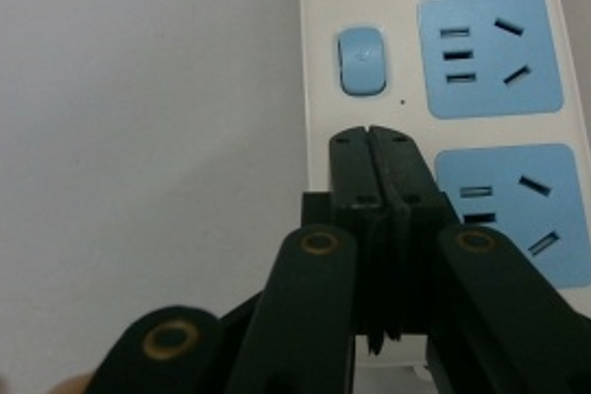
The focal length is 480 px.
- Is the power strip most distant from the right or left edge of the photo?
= left
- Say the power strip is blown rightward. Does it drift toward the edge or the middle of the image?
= the edge
